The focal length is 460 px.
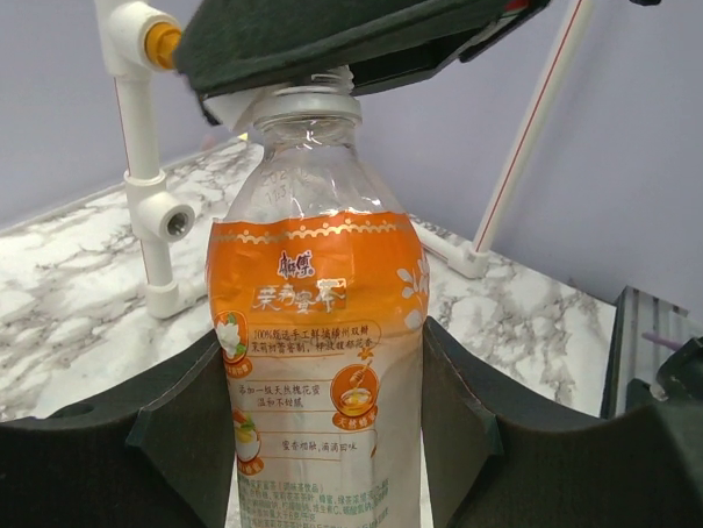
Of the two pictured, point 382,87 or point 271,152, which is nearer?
point 271,152

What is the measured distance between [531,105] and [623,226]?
28.2 centimetres

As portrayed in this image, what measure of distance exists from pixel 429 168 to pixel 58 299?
1.868 feet

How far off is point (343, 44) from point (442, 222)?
2.373 feet

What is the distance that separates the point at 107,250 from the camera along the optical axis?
0.573 metres

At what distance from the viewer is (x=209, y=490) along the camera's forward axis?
104 mm

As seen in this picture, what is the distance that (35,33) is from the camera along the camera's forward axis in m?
0.520

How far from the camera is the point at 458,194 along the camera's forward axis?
0.770m

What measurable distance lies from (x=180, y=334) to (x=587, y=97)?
59.9cm

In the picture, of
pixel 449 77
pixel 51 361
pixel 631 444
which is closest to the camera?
pixel 631 444

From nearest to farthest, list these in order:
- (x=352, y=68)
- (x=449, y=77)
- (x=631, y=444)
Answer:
1. (x=631, y=444)
2. (x=352, y=68)
3. (x=449, y=77)

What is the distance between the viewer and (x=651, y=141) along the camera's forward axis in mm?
601

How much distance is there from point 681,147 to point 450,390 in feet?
2.190

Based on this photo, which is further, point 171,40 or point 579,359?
point 579,359

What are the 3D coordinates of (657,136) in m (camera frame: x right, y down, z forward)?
(0.403, -0.168, 0.595)

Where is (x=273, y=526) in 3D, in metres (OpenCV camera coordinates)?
(-0.020, 0.066, 0.113)

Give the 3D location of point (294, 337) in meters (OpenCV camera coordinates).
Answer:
(-0.013, 0.017, 0.105)

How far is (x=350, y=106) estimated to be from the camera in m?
0.120

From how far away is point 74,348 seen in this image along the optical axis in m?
0.451

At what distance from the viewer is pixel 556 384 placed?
53.2 cm

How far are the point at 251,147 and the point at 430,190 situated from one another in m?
0.351

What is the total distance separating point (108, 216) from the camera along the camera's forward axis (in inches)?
24.66

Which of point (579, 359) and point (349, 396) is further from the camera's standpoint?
point (579, 359)
